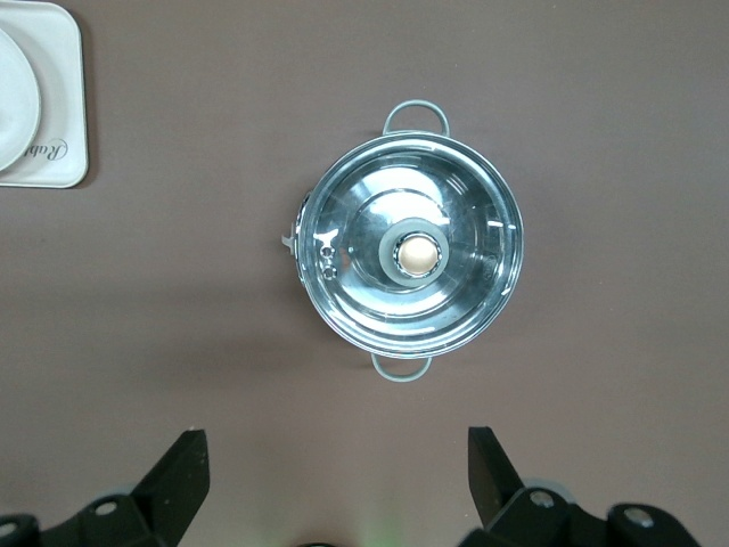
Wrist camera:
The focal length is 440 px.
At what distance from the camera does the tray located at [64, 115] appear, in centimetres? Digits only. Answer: 55.6
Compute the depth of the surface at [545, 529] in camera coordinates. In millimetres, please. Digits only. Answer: 93
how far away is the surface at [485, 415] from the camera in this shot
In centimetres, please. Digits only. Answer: 63.6
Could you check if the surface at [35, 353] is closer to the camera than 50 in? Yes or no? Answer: Yes
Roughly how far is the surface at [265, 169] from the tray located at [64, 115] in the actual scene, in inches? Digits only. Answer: 10.3
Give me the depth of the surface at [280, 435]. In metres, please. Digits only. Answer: 0.632
